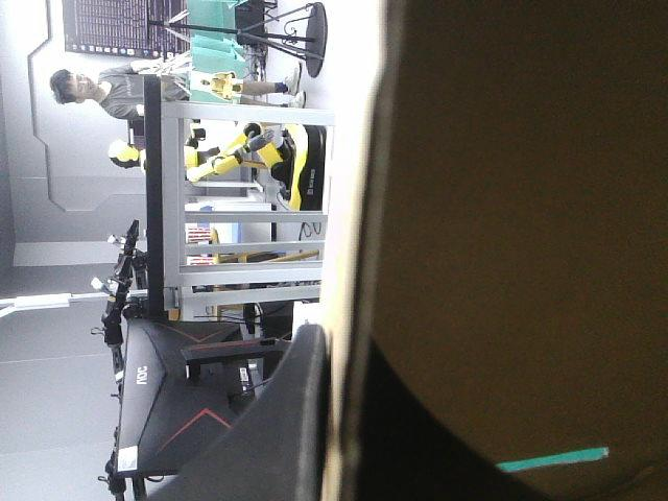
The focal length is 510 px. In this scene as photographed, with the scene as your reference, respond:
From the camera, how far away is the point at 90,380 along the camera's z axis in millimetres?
3488

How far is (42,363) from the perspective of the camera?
3.579 m

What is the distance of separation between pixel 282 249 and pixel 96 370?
161.0 cm

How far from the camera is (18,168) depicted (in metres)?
4.369

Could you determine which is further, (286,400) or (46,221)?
(46,221)

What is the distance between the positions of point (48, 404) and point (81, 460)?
535 mm

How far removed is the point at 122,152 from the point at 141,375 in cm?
224.4

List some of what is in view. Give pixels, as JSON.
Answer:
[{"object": "board", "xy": [522, 261]}]

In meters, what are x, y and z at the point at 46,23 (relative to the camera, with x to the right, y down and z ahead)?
(-2.257, -1.609, 4.159)

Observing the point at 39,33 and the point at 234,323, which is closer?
the point at 234,323

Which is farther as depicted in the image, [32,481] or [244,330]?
[32,481]

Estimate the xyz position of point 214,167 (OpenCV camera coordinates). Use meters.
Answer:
(-0.849, -0.424, 3.808)

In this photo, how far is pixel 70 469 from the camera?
2.884m

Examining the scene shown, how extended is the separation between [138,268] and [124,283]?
0.080 metres

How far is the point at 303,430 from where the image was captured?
0.244 ft

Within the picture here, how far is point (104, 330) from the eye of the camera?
2.016 metres

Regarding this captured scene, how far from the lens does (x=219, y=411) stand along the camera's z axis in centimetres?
156.8

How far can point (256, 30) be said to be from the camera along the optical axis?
393.5 cm
